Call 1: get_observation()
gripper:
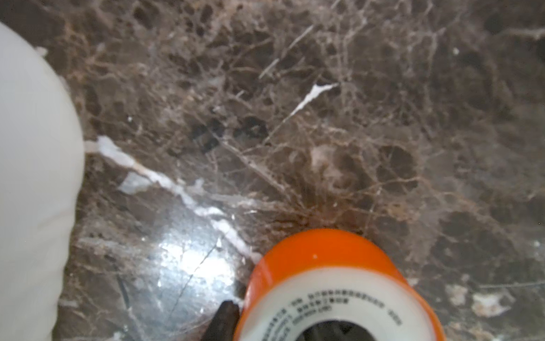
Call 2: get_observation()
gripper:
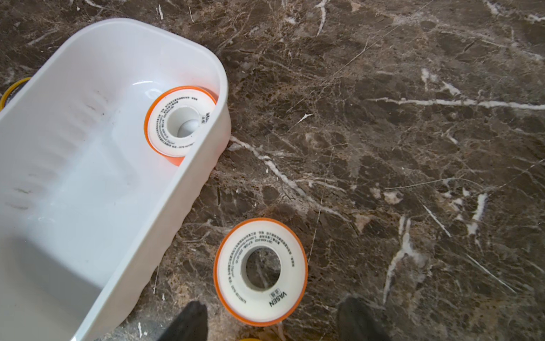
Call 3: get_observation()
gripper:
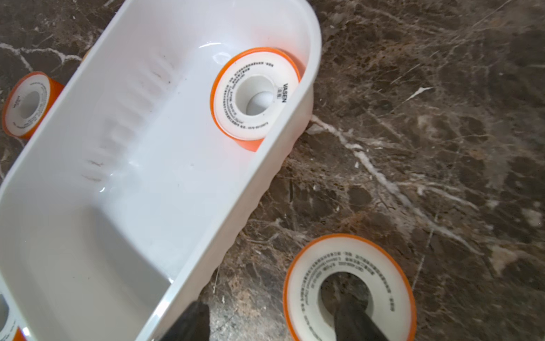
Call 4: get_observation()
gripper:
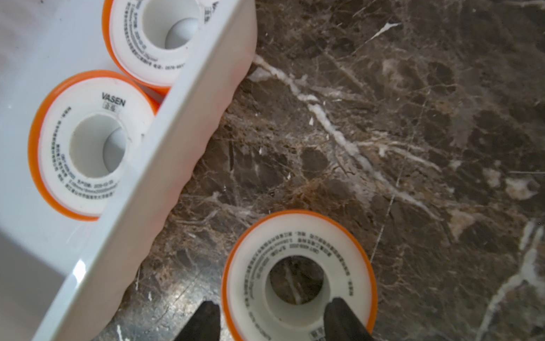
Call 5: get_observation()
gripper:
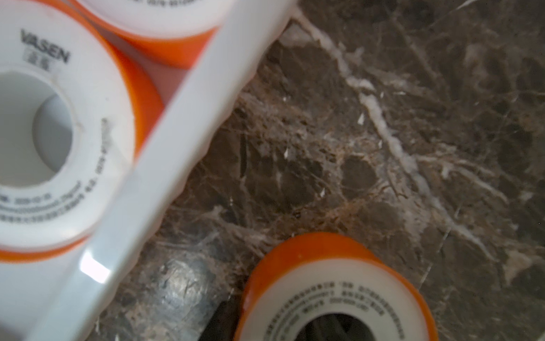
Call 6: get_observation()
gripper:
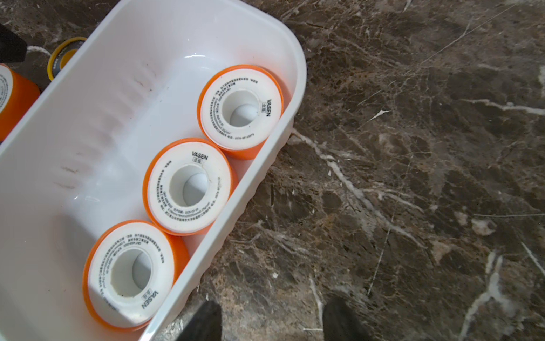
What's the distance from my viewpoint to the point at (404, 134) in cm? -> 20.0 centimetres
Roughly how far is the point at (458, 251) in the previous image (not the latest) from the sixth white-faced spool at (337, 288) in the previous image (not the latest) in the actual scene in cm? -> 7.0 centimetres
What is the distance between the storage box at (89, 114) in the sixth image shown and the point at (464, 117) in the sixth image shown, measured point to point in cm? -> 31.4 centimetres
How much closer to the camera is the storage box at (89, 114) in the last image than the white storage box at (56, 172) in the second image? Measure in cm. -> 3.3 centimetres
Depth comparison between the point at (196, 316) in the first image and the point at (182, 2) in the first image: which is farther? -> the point at (196, 316) in the first image
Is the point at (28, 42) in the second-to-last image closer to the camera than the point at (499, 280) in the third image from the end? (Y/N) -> Y
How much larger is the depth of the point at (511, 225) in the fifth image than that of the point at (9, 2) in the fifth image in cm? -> 4.1 centimetres
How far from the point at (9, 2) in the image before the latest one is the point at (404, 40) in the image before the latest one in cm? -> 13.1 centimetres
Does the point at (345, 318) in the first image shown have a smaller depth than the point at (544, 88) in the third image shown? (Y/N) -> Y
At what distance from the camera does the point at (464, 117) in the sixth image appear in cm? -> 19.8 centimetres
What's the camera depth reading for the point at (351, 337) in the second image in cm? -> 7.9 centimetres
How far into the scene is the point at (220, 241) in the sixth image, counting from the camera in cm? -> 17.0 centimetres
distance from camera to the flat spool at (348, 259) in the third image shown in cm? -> 13.9 centimetres
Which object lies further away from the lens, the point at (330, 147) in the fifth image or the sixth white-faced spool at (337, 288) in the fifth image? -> the point at (330, 147) in the fifth image
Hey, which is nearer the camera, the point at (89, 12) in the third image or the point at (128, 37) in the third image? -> the point at (128, 37) in the third image
